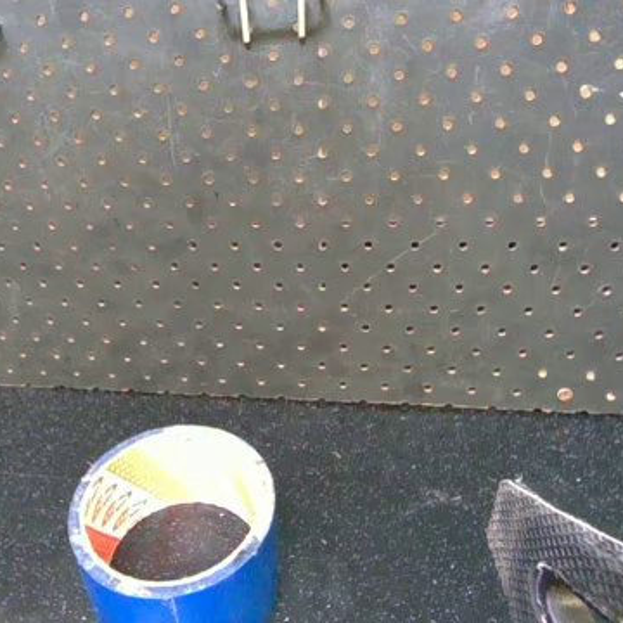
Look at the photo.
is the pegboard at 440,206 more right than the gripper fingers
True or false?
true
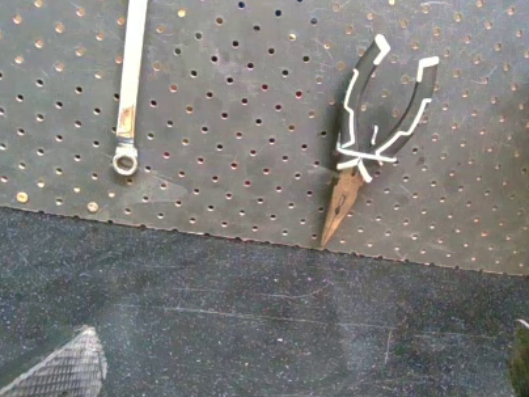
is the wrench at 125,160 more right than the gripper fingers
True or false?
false
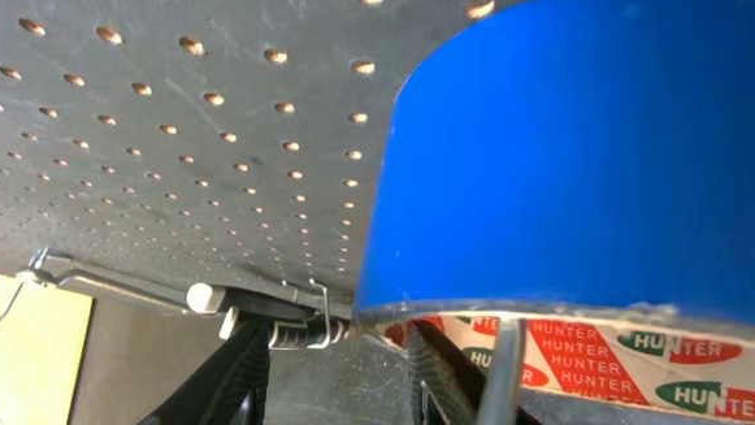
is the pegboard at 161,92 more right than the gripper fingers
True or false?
false
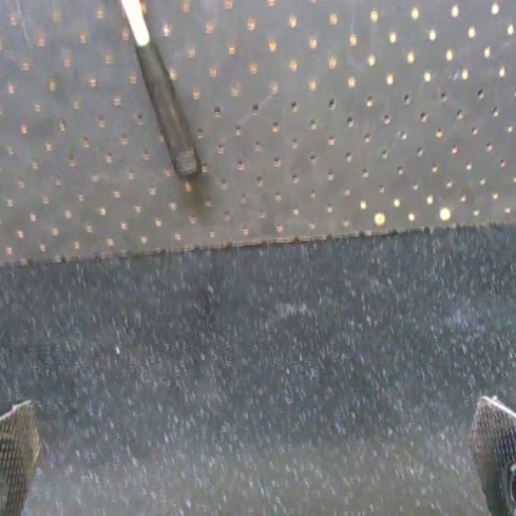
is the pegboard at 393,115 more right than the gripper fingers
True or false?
true
